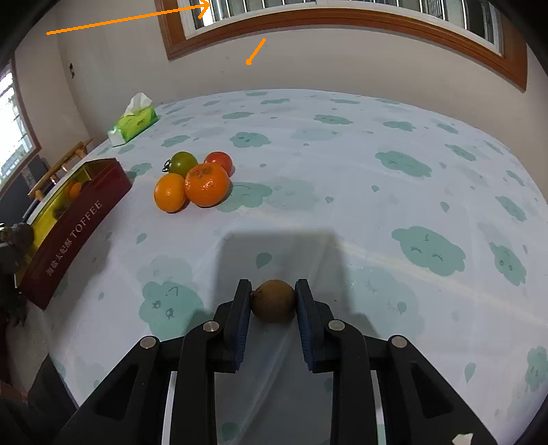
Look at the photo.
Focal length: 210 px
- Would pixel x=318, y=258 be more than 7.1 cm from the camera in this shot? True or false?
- true
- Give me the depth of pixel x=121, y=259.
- 16.5 cm
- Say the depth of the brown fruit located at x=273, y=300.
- 10.6 cm
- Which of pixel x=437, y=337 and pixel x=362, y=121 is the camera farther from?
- pixel x=362, y=121
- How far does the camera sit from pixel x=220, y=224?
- 17.6 cm
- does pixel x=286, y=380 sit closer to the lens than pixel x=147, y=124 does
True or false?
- true
